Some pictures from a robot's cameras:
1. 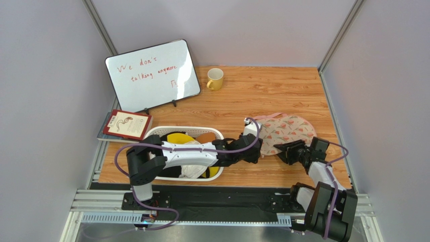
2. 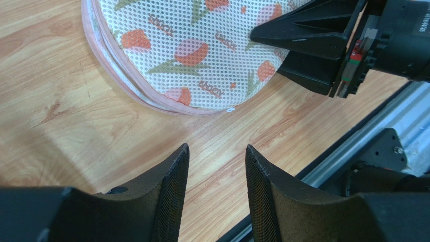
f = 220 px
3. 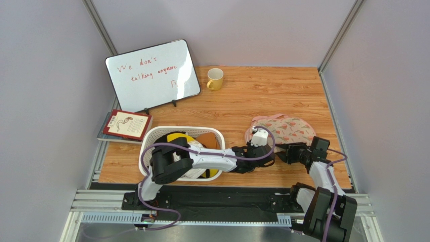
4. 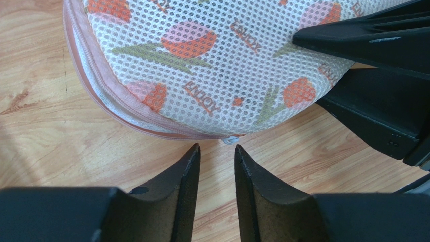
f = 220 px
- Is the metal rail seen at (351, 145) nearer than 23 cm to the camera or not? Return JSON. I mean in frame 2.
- {"answer": false}
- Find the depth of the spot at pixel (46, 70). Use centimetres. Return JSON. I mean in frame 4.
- {"answer_cm": 15.6}
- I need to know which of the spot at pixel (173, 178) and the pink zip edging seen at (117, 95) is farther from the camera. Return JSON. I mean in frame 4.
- {"answer": "pink zip edging seen at (117, 95)"}
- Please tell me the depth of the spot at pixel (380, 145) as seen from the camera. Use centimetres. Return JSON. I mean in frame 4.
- {"answer_cm": 12.9}
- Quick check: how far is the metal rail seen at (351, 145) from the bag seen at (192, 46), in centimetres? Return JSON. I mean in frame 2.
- {"answer_cm": 26.1}
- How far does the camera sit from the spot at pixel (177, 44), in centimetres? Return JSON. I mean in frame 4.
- {"answer_cm": 11.6}
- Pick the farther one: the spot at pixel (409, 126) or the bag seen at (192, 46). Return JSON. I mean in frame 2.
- {"answer": "spot at pixel (409, 126)"}
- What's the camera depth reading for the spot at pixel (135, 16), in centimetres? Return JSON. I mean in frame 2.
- {"answer_cm": 16.4}
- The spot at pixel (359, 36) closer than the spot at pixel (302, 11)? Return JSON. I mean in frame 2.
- {"answer": true}
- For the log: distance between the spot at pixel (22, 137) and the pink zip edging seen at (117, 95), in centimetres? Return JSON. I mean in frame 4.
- {"answer_cm": 10.0}
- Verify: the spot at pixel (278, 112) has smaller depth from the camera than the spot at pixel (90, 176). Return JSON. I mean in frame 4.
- {"answer": true}
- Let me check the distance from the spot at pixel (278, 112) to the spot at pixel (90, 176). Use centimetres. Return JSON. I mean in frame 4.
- {"answer_cm": 14.5}
